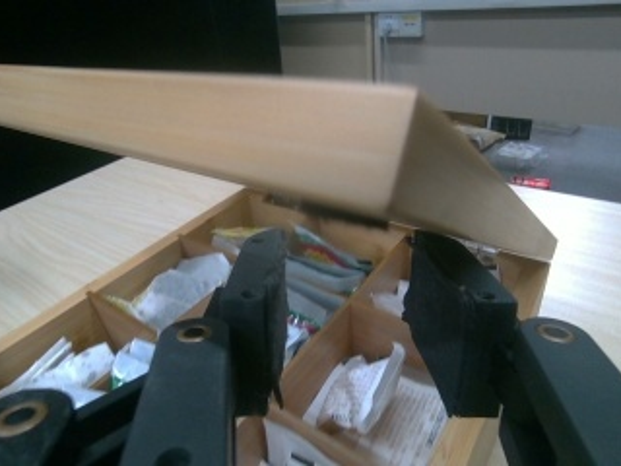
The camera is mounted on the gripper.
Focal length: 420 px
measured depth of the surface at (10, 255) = 44 centimetres
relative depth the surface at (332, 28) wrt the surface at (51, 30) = 74 centimetres
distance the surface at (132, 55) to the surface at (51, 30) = 18 centimetres
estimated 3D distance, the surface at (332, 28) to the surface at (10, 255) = 149 centimetres
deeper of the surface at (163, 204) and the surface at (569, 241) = the surface at (163, 204)
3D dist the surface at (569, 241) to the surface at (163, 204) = 42 centimetres
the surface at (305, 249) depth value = 28 centimetres
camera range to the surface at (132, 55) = 103 centimetres
